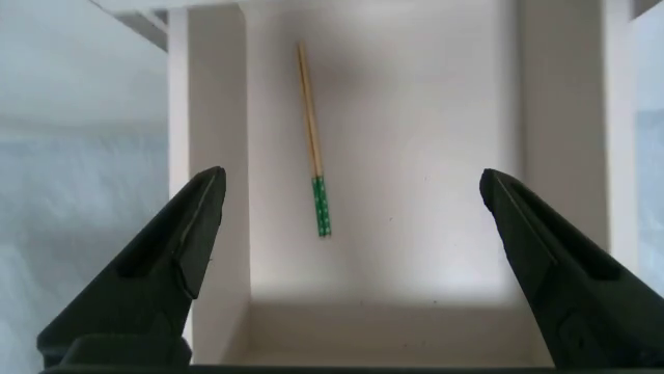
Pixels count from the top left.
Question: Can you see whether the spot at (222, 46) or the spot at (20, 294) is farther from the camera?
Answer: the spot at (20, 294)

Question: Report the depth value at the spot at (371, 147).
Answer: about 39.1 centimetres

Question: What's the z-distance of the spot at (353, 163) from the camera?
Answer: about 39.6 centimetres

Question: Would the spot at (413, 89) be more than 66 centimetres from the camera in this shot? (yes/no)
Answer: no

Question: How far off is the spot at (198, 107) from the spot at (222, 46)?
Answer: about 8.3 centimetres

